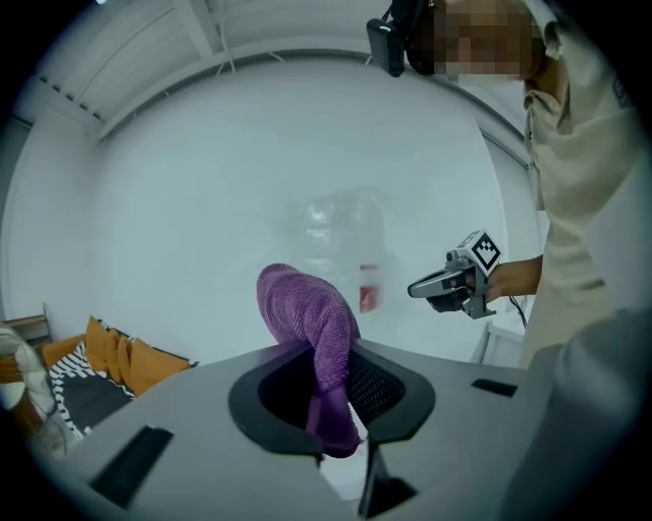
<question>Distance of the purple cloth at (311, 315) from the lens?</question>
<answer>99 mm</answer>
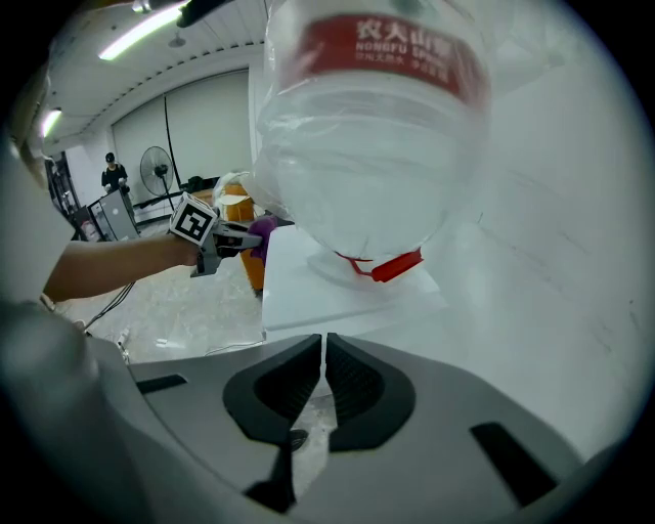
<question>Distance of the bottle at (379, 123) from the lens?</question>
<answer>78 mm</answer>
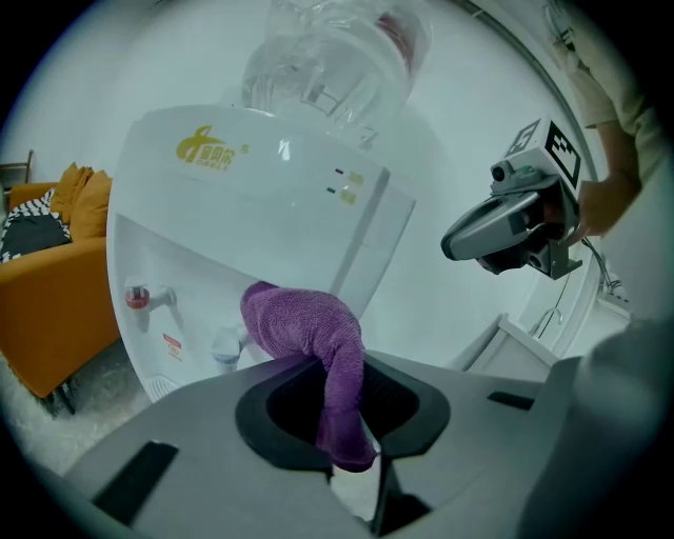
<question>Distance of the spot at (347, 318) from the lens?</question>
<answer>97 mm</answer>
